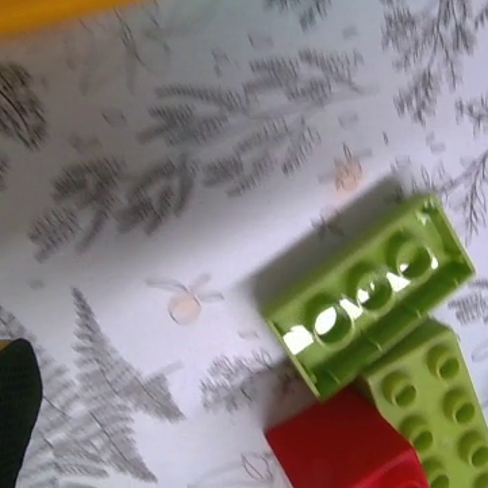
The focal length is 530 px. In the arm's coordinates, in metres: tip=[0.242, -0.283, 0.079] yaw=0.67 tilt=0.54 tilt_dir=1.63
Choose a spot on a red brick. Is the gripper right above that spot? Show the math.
Red brick: pixel (342, 453)
Spot straight below the gripper: (208, 284)
Offset right in the image ≈ 0.031 m
Offset up in the image ≈ -0.044 m
Image right, in the arm's axes = (cos(yaw), sin(yaw)) = (cos(0.67), sin(0.67)) = (0.784, 0.621)
Image up, in the arm's axes = (-sin(yaw), cos(yaw)) = (-0.621, 0.784)
Move = offset right × image right + offset up × image up = 0.031 × (0.784, 0.621) + (-0.044) × (-0.621, 0.784) = (0.052, -0.015) m
Goal = tip + move = (0.242, -0.283) + (0.052, -0.015) = (0.294, -0.298) m
Length of the move = √(0.052² + (-0.015)²) = 0.054 m
Lined up (within 0.02 m)? 0.054 ≥ 0.02, so no
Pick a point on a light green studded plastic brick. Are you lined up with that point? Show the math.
Light green studded plastic brick: pixel (372, 289)
Spot straight below the gripper: (208, 284)
Offset right in the image ≈ 0.050 m
Offset up in the image ≈ -0.004 m
Image right, in the arm's axes = (cos(yaw), sin(yaw)) = (cos(0.67), sin(0.67)) = (0.784, 0.621)
Image up, in the arm's axes = (-sin(yaw), cos(yaw)) = (-0.621, 0.784)
Move = offset right × image right + offset up × image up = 0.050 × (0.784, 0.621) + (-0.004) × (-0.621, 0.784) = (0.042, 0.028) m
Goal = tip + move = (0.242, -0.283) + (0.042, 0.028) = (0.284, -0.255) m
Length of the move = √(0.042² + 0.028²) = 0.050 m
Lined up (within 0.02 m)? 0.050 ≥ 0.02, so no
